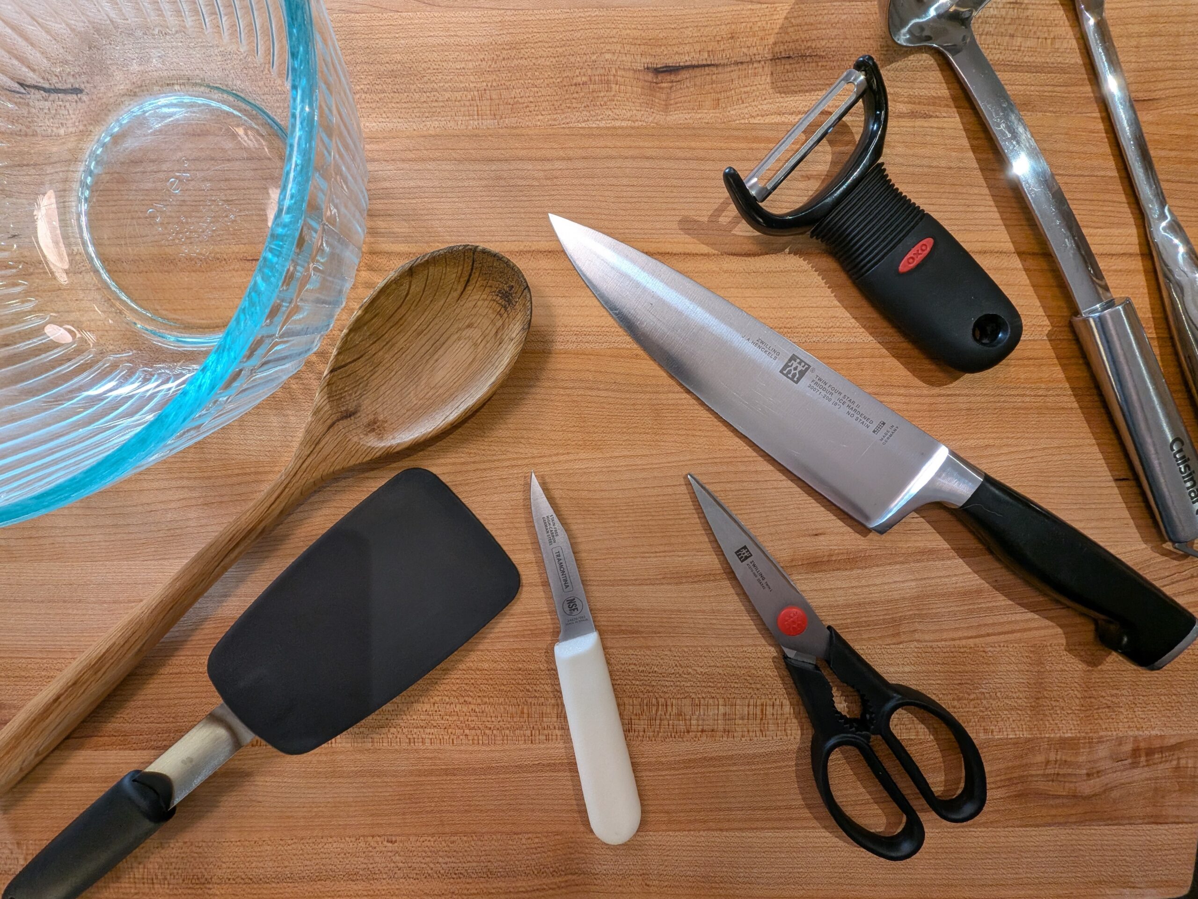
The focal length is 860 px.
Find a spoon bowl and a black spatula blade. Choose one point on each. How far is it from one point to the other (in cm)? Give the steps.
Spoon bowl: at (435, 362), depth: about 37.5 cm
Black spatula blade: at (362, 615), depth: about 37.8 cm
Gap across the image: about 11.6 cm
Depth gap = 37.8 - 37.5 = 0.3 cm
Straight-line distance = sqrt(gap across the image^2 + depth gap^2) = sqrt(11.6^2 + 0.3^2) = 11.6 cm
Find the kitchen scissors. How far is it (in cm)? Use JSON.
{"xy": [857, 676], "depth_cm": 37.1}
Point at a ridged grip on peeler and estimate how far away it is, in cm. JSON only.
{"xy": [919, 276], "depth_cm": 36.2}
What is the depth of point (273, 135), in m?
0.37
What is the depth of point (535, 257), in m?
0.38
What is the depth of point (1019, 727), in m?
0.39
